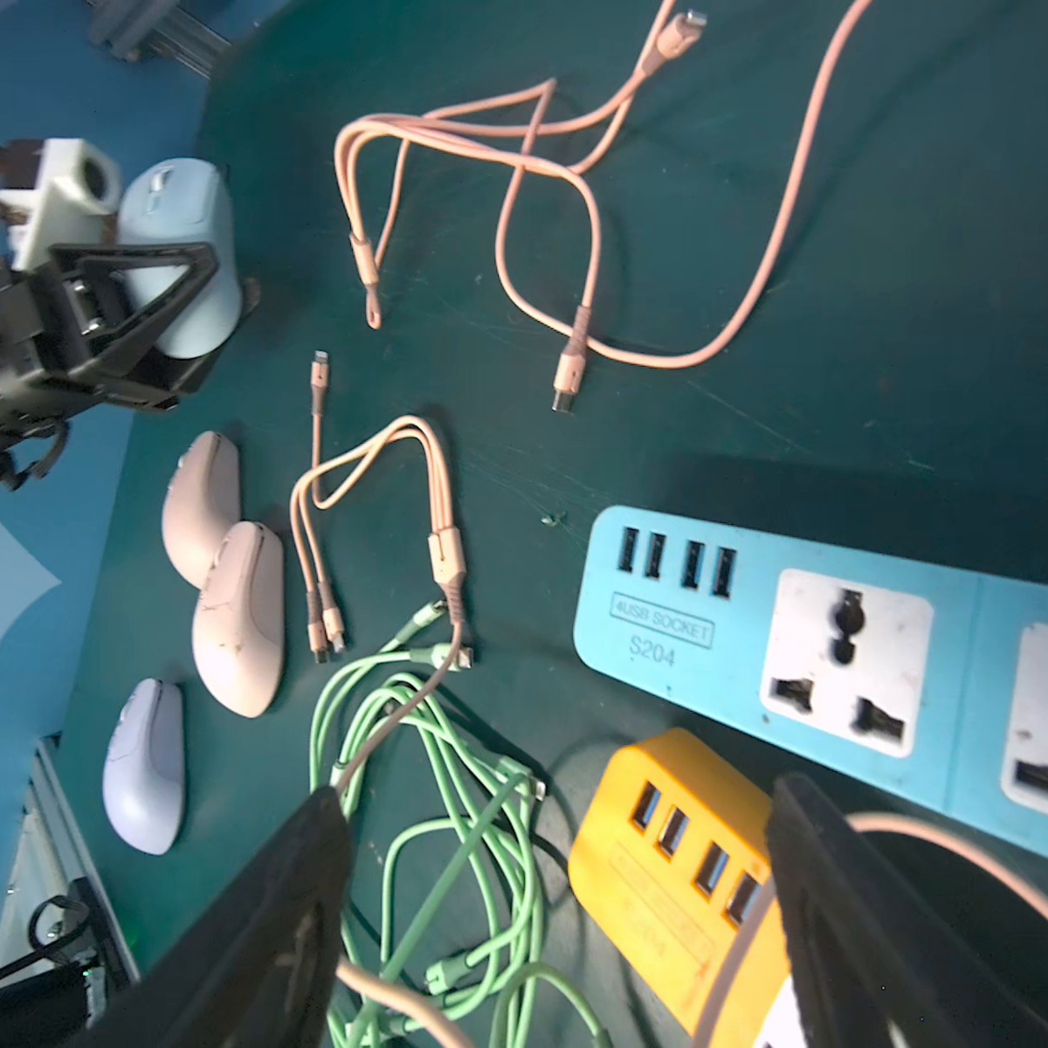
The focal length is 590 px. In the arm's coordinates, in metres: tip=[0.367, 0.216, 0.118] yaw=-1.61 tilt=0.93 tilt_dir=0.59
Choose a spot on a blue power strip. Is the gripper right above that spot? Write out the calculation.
Blue power strip: pixel (976, 691)
Spot straight below the gripper: (769, 747)
Error right in the picture ≈ 0.055 m
Error up in the picture ≈ 0.018 m
Picture right, in the arm's axes = (cos(yaw), sin(yaw)) = (cos(-1.61), sin(-1.61)) = (-0.039, -0.999)
Picture up, in the arm's axes = (-sin(yaw), cos(yaw)) = (0.999, -0.039)
Move = error right · picture right + error up · picture up = 0.055 · (-0.039, -0.999) + 0.018 · (0.999, -0.039) = (0.016, -0.056) m
New position = tip + move = (0.367, 0.216) + (0.016, -0.056) = (0.383, 0.160) m
Length of the move = √(0.016² + (-0.056)²) = 0.058 m
Lined up (within 0.02 m)? 0.058 ≥ 0.02, so no
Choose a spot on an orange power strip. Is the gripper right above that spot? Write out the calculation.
Orange power strip: pixel (675, 852)
Spot straight below the gripper: (769, 747)
Error right in the picture ≈ -0.017 m
Error up in the picture ≈ -0.025 m
Picture right, in the arm's axes = (cos(yaw), sin(yaw)) = (cos(-1.61), sin(-1.61)) = (-0.039, -0.999)
Picture up, in the arm's axes = (-sin(yaw), cos(yaw)) = (0.999, -0.039)
Move = error right · picture right + error up · picture up = -0.017 · (-0.039, -0.999) + (-0.025) · (0.999, -0.039) = (-0.024, 0.018) m
New position = tip + move = (0.367, 0.216) + (-0.024, 0.018) = (0.343, 0.234) m
Length of the move = √((-0.024)² + 0.018²) = 0.030 m
Lined up (within 0.02 m)? 0.030 ≥ 0.02, so no
